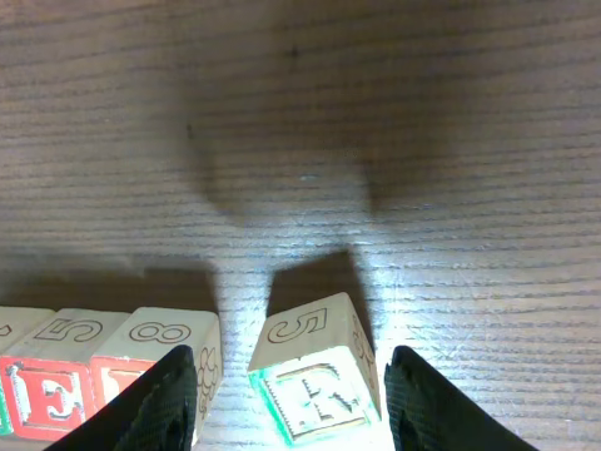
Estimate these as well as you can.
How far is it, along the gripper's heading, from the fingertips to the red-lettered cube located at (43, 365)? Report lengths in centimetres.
Estimated 1.8 cm.
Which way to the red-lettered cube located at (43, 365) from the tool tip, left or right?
Left.
